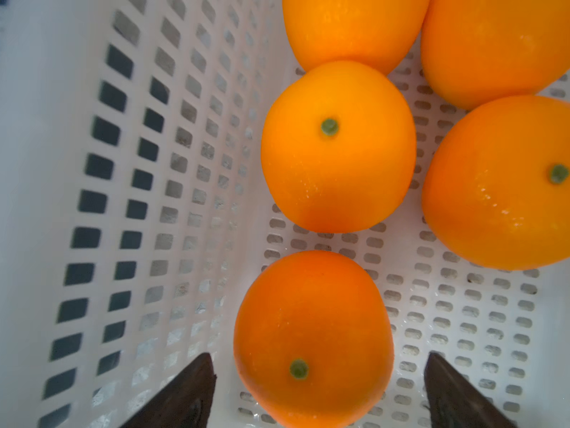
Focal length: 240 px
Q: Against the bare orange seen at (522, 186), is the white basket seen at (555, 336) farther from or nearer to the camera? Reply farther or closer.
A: farther
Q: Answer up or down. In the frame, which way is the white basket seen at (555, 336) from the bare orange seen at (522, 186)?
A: down
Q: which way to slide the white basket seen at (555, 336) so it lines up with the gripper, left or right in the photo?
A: left
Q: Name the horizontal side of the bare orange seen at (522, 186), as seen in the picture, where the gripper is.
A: left
